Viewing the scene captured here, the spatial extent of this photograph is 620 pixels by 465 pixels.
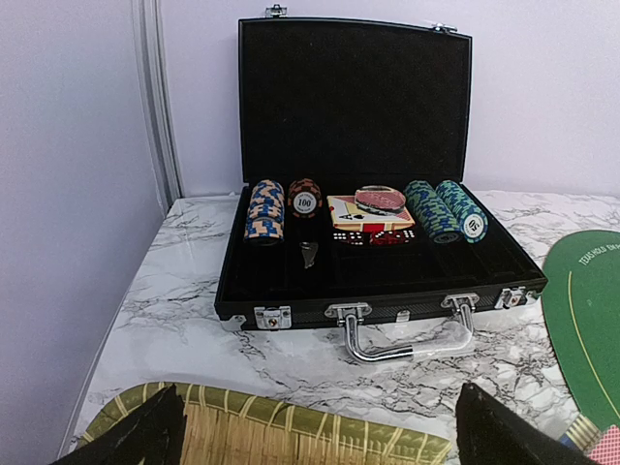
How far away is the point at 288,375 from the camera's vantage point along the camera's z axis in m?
0.222

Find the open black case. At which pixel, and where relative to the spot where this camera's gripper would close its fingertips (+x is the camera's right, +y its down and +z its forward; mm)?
(379, 252), offset (61, -40, 222)

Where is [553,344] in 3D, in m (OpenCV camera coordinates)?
(0.212, 0.094, 0.228)

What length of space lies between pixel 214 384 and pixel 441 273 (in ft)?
0.695

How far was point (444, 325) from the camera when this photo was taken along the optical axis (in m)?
0.257

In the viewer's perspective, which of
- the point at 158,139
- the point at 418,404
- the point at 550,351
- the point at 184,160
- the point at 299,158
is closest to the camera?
the point at 418,404

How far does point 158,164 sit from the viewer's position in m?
0.429

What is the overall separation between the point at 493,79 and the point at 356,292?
0.383 m

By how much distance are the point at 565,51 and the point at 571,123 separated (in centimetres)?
12.9

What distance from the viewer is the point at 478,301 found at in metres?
0.257

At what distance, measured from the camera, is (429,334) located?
9.87 inches

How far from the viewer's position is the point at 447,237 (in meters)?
0.315

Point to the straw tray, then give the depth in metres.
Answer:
(291, 436), 0.159 metres

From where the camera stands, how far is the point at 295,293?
27.4 cm

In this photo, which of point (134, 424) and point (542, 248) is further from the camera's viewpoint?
point (542, 248)

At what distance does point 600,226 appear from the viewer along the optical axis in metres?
0.400

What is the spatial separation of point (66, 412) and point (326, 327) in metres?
0.248

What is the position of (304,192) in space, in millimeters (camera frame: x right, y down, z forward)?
(-13, -53, 372)

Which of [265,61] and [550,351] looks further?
[265,61]
